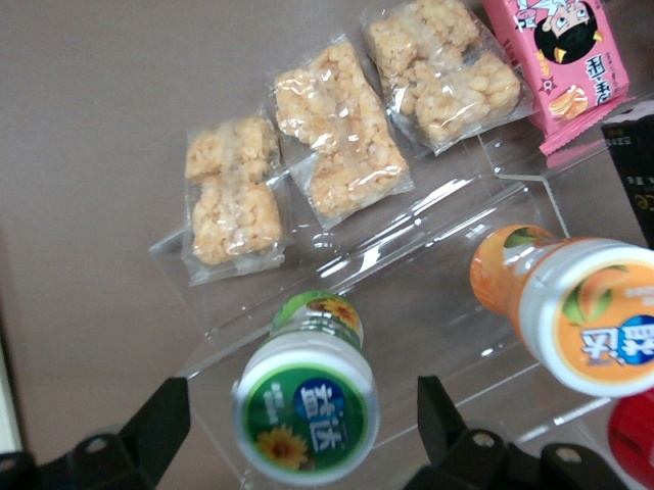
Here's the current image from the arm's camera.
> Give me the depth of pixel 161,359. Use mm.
around 324 mm
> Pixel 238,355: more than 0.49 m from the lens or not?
no
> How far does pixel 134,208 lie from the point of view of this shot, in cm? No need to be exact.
around 31 cm
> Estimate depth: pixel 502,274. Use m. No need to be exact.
around 0.17 m
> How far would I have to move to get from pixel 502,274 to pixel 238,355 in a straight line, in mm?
around 203 mm
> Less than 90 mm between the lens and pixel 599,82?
no
